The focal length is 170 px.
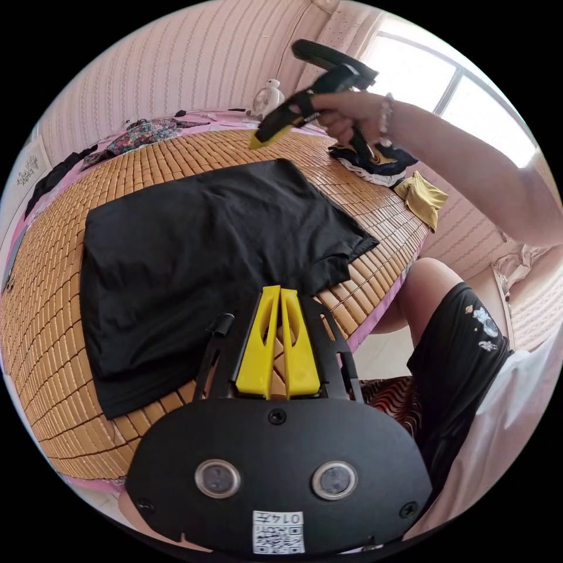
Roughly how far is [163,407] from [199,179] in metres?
0.360

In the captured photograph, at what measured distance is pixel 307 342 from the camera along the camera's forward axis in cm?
8.0

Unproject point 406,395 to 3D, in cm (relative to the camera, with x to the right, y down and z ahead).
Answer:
(23.4, 20.9, 22.3)

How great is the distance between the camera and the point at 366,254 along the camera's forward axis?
0.264 meters

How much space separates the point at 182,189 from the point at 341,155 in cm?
57.3

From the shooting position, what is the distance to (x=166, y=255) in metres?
0.164

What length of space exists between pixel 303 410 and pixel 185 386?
131 mm

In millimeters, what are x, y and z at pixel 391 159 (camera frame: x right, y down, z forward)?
(361, -429, 386)

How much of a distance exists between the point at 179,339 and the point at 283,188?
0.305 metres

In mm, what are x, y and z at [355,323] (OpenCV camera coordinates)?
(88, 46, 193)

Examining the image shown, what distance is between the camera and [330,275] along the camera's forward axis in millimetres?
208

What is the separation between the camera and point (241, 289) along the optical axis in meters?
0.174

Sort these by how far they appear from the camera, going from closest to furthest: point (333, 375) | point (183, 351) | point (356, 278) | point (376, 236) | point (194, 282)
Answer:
point (333, 375) → point (183, 351) → point (194, 282) → point (356, 278) → point (376, 236)

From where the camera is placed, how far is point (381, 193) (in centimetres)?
45.6

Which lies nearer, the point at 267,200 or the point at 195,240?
the point at 195,240

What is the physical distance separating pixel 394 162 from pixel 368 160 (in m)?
0.100

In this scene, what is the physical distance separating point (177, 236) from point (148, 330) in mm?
119

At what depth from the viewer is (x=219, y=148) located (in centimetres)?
35.5

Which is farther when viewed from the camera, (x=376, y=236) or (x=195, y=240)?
(x=376, y=236)

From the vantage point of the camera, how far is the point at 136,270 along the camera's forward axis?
0.146 m

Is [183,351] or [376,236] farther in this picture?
[376,236]

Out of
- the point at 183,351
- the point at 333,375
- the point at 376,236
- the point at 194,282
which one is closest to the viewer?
the point at 333,375

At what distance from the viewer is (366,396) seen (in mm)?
314
